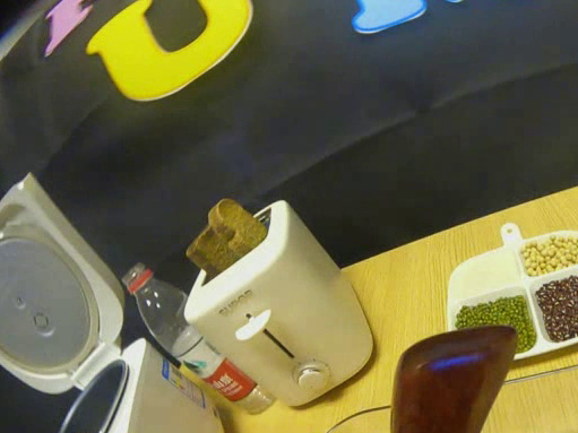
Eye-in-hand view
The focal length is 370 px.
Which is further into the scene, pixel <449, 39> or pixel <274, 245>?
pixel <449, 39>

